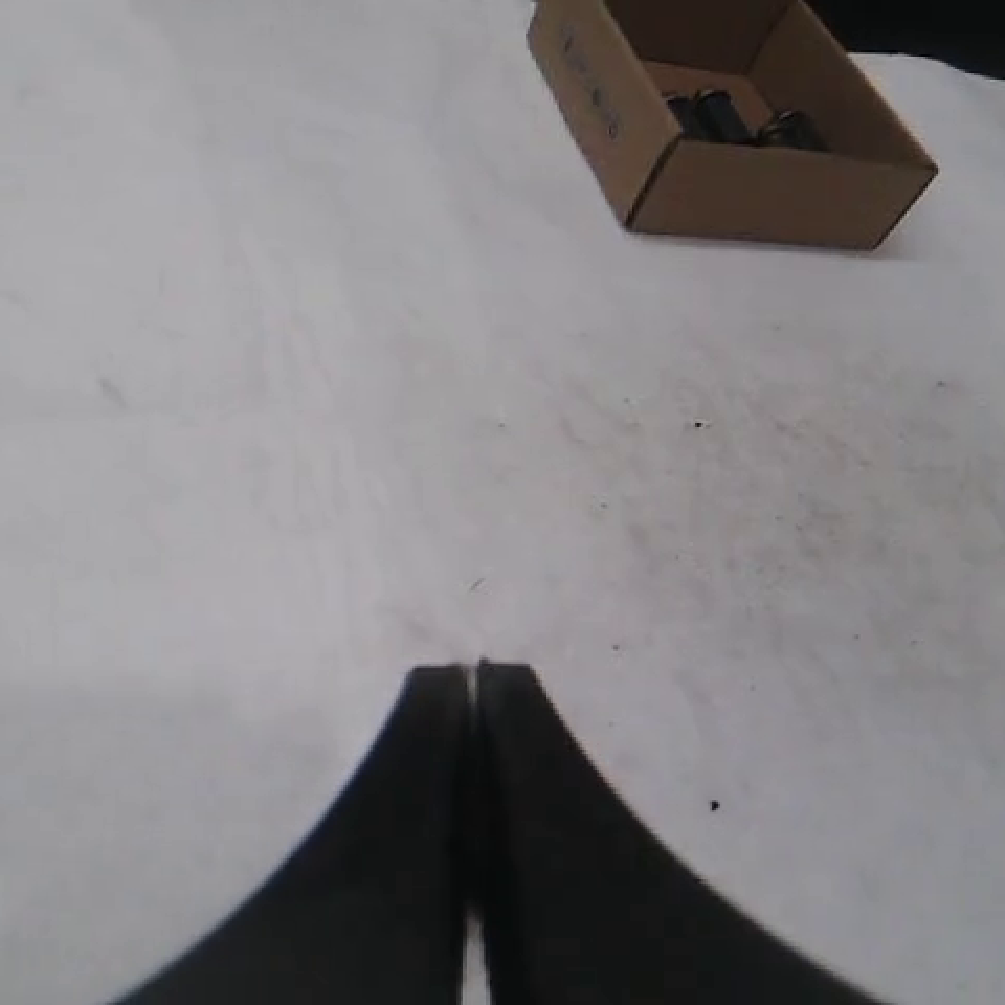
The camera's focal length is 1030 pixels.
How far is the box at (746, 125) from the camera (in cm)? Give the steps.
Real size ≈ 16.0 cm
Edge pixels: (568, 125), (905, 125)
Apparent size = 905 - 568 = 337 px
Depth = focal length × real size / apparent size = 1030 × 16.0 / 337 = 48.9 cm
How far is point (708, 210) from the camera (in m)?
0.453
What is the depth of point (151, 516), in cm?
28.1
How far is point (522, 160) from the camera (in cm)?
45.5
